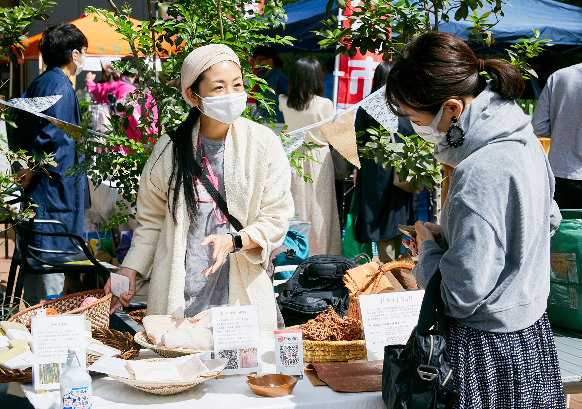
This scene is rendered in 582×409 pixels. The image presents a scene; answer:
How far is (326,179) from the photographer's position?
5.05m

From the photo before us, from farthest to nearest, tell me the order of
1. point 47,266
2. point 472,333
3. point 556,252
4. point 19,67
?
point 19,67 > point 47,266 > point 556,252 > point 472,333

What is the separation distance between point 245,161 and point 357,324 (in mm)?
800

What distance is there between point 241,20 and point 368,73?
221 cm

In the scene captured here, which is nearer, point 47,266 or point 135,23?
point 47,266

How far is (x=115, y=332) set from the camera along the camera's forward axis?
1.99 m

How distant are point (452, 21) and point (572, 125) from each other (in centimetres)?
417

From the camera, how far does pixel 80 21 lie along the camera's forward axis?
26.0 ft

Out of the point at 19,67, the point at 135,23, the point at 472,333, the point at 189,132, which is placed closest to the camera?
the point at 472,333

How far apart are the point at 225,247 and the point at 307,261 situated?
1197 millimetres

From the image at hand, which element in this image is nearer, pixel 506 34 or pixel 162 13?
pixel 162 13

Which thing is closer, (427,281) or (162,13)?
(427,281)

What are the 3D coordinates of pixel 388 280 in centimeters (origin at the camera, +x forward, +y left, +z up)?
(249, -47, -37)

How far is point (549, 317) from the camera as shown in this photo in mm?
2791

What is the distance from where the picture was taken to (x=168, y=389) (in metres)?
1.56

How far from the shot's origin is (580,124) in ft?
12.1

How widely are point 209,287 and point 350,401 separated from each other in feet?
2.52

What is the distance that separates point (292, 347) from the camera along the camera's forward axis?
5.71 feet

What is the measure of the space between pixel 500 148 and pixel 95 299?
1.61 metres

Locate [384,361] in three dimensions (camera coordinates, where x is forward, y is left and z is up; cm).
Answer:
(159, -29, -49)

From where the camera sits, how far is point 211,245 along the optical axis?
2096 millimetres

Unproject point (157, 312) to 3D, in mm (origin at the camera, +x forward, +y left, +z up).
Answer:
(2064, 536, -434)

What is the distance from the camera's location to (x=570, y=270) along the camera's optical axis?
265 cm
